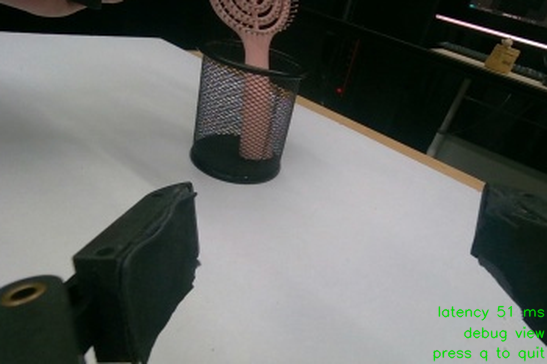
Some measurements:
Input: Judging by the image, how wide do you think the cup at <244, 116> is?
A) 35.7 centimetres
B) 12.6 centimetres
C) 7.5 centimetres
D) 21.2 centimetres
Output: C
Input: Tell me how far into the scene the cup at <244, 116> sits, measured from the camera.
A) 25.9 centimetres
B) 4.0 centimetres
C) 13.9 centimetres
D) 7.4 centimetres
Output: A
